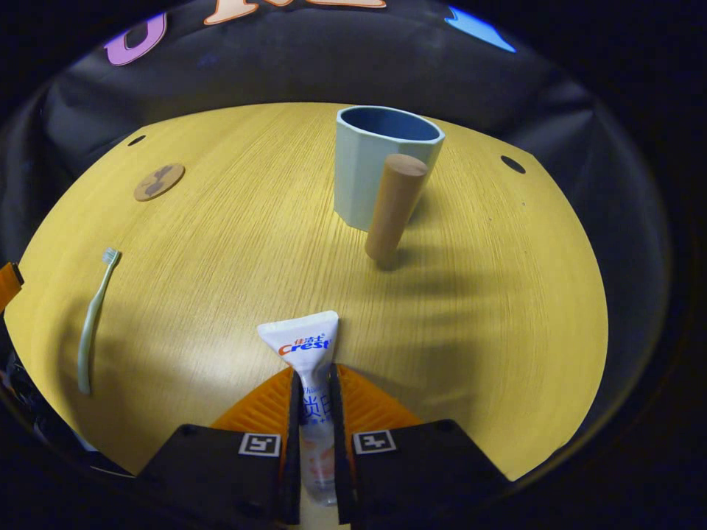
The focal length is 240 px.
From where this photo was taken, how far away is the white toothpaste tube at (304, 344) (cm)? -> 12.8 centimeters.
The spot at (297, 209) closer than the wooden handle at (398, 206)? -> No.
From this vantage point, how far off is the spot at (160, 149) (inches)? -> 10.3 inches.
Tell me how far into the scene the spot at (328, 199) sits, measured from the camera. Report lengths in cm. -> 21.4 centimeters.
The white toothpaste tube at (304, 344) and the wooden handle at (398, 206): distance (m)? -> 0.101 meters.
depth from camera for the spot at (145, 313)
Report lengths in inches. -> 5.1 inches.
